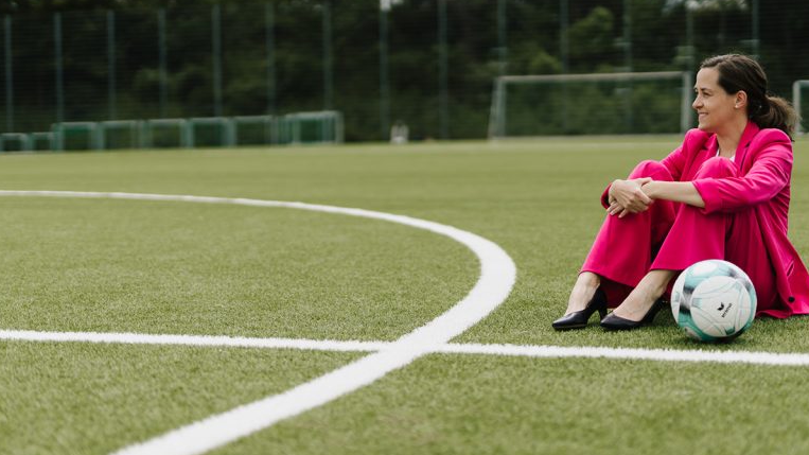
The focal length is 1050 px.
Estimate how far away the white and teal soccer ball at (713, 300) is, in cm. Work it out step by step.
Opposite edges: (670, 300), (756, 300)
Real span ≈ 25.8 cm
Span in pixels = 756 - 670 = 86 px
Distance from the camera = focal length * real span / span in pixels = 1050 * 25.8 / 86 = 315.0 cm
